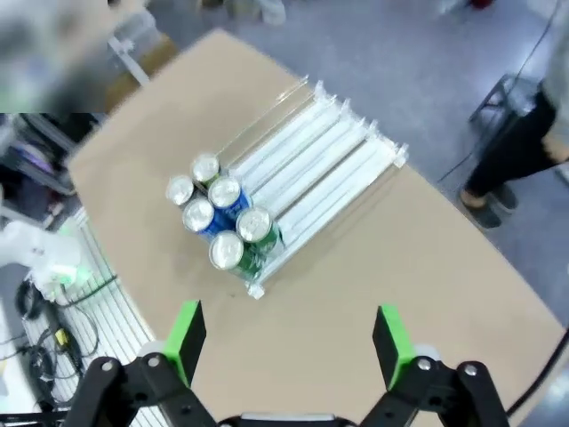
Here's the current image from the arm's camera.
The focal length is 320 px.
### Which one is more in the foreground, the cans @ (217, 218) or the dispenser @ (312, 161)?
the cans

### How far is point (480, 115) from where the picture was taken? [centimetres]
approx. 144.6 centimeters

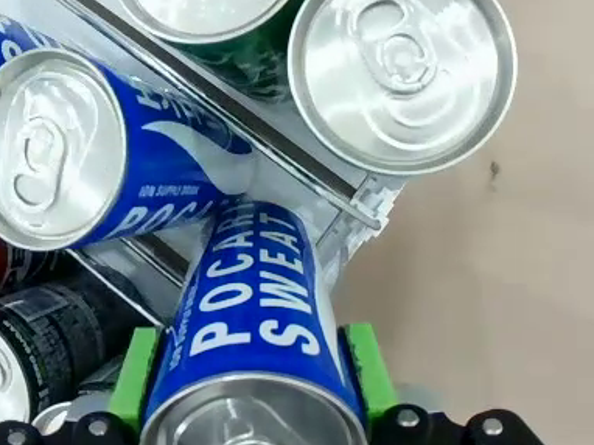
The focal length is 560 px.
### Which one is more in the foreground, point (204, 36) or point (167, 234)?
point (204, 36)

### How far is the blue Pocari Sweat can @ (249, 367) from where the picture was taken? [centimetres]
approx. 10.6 centimeters

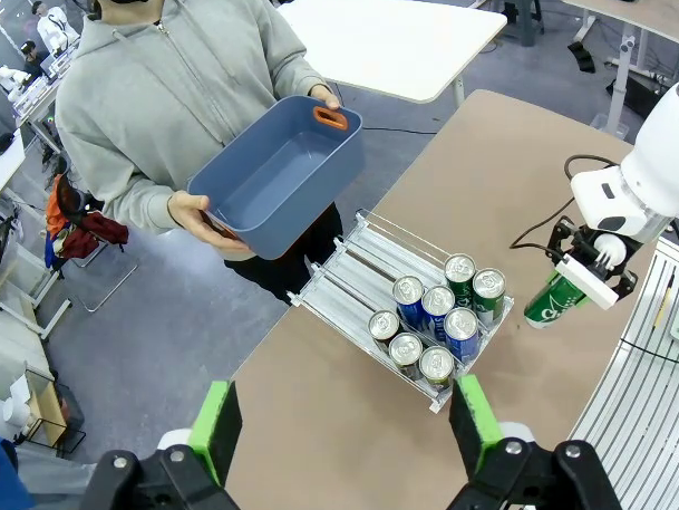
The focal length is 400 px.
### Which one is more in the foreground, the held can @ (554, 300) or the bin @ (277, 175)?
the held can

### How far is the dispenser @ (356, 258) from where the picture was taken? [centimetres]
approx. 85.4 centimeters

